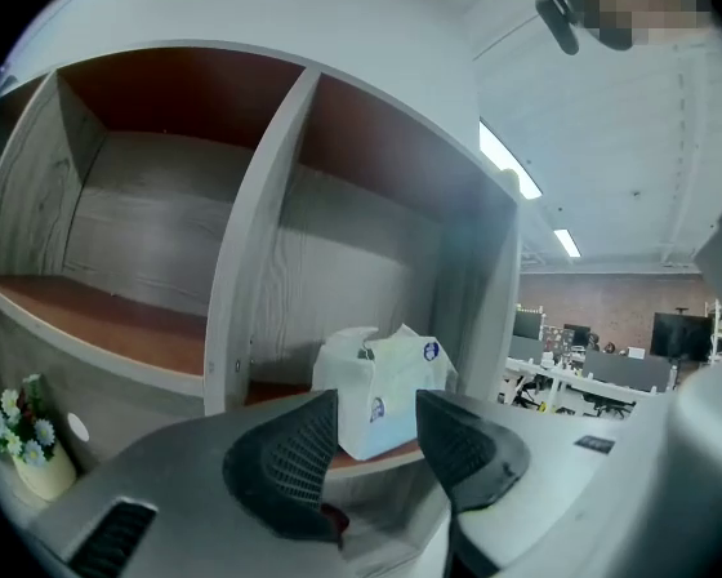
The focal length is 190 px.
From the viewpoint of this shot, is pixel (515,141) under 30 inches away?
No

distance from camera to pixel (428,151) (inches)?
6.3

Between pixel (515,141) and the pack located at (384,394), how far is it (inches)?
99.0

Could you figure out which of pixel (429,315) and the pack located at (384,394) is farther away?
pixel (429,315)

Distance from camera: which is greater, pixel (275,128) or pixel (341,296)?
pixel (341,296)

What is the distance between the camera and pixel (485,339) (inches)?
8.2

